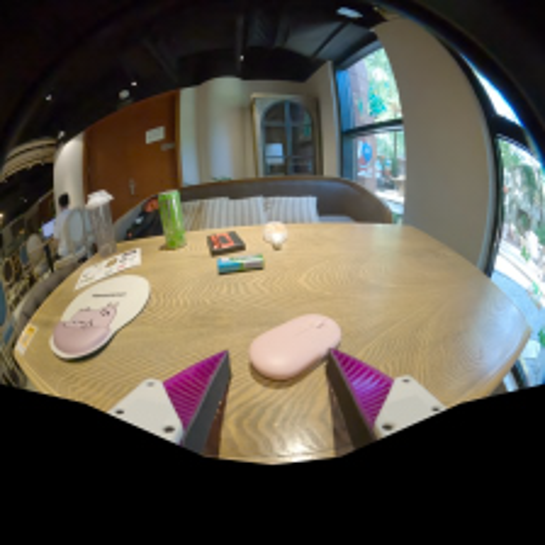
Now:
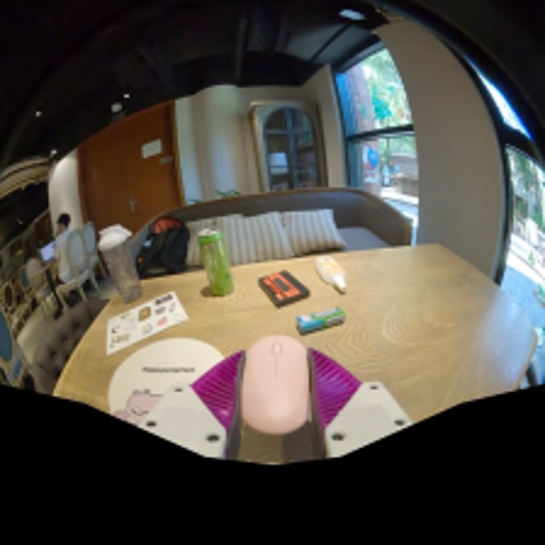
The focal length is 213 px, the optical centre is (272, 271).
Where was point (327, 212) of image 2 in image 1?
[310, 200]
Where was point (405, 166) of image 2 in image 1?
[396, 160]
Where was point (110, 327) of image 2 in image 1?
[83, 273]
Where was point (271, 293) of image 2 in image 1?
[211, 245]
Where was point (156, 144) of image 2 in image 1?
[160, 131]
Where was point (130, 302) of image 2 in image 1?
[104, 257]
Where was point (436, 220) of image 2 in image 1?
[421, 211]
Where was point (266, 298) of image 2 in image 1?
[207, 250]
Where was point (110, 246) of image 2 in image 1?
[93, 207]
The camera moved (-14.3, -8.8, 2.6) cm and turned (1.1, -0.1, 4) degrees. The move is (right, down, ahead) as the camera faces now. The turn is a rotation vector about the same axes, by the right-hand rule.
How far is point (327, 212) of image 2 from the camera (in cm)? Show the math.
Same point in image 1: (310, 200)
Lens distortion: small
Corrected for the turn = (310, 200) rotated by (-1.1, 0.1, -4) degrees = (305, 202)
Parallax in x = 305 − 327 = -22 px
Pixels from centre = 305 − 272 = 33 px
Depth = (focal length × move right − pixels from centre × move ahead) ÷ parallax = (213 × (-14.3) − 33 × 2.6) ÷ (-22) = (-3045.9 − 85.8) ÷ (-22) = -3131.7 ÷ (-22) = 142.3 cm
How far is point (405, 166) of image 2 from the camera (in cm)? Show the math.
Same point in image 1: (396, 160)
Lens distortion: too large to triangulate
Depth by eye ≈ 134.4 cm
